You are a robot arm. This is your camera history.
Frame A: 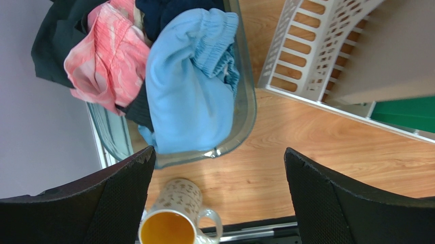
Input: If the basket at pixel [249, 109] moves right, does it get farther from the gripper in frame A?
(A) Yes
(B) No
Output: A
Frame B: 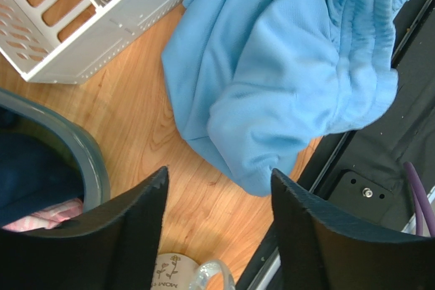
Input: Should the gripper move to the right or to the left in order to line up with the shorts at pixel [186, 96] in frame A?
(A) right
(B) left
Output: B
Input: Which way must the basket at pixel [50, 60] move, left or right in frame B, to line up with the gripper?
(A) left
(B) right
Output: B
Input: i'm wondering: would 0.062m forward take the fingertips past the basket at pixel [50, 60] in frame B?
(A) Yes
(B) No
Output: B
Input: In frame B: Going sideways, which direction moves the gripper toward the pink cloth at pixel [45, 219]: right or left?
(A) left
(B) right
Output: A
